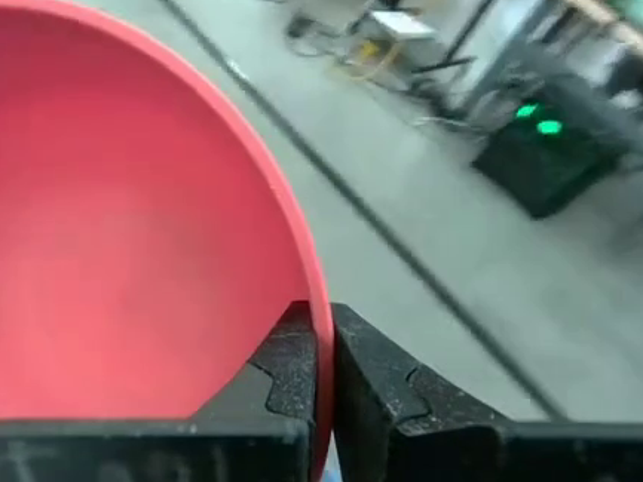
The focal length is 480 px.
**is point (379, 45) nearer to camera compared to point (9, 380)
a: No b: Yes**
a: No

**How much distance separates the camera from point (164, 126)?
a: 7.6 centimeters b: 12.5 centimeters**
b: 12.5 centimeters

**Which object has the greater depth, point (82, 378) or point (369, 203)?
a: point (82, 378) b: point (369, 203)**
b: point (369, 203)

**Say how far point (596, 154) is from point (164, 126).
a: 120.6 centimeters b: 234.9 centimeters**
b: 234.9 centimeters

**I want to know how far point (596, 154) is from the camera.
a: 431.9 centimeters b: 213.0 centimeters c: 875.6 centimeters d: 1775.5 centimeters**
b: 213.0 centimeters

